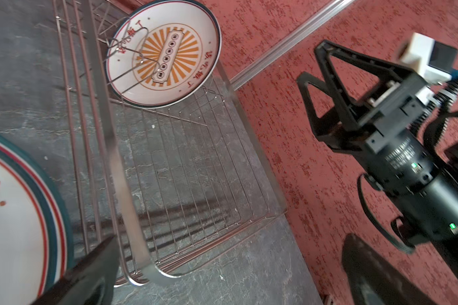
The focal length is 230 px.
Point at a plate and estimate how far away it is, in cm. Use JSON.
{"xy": [163, 52], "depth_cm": 34.3}
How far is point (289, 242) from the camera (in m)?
0.60
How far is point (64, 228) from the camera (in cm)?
17.8
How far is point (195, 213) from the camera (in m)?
0.36
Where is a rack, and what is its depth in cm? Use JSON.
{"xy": [176, 185], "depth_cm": 36.1}
